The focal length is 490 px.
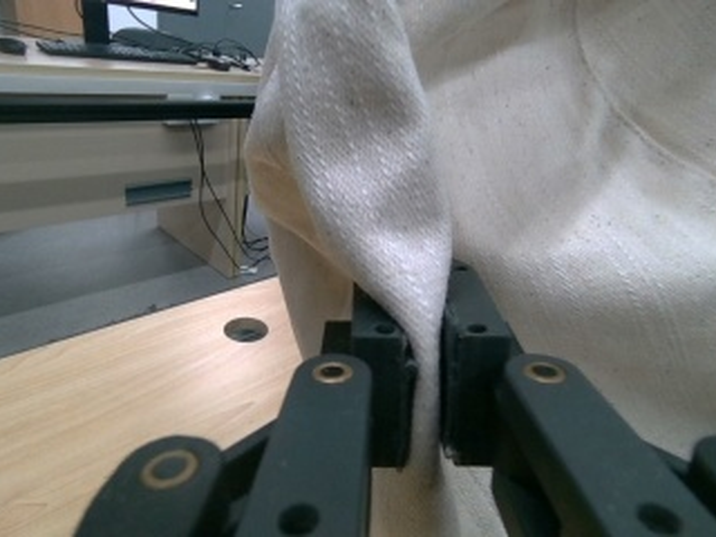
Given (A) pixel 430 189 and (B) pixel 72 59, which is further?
(B) pixel 72 59

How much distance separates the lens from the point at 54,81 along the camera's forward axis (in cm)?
113.6

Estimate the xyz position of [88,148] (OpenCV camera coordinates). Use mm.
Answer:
(-752, -334, 1352)

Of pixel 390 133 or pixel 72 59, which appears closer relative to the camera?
pixel 390 133

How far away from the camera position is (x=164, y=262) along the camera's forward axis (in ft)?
6.226

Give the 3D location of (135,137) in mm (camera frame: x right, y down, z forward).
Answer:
(-658, -387, 1432)

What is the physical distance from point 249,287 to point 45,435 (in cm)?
29.9

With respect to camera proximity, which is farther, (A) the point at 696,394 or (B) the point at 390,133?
(A) the point at 696,394

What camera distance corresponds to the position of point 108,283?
170.8 cm

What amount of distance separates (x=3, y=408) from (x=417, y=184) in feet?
1.517

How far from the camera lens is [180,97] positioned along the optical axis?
138.9 cm

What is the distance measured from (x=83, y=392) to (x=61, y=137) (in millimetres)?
1111

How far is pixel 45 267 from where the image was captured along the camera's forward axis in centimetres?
173.7

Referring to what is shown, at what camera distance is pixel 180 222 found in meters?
2.025

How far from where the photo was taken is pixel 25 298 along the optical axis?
155.5 centimetres

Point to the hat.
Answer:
(511, 202)

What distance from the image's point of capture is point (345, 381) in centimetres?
7.0

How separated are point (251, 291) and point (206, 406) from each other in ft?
0.705
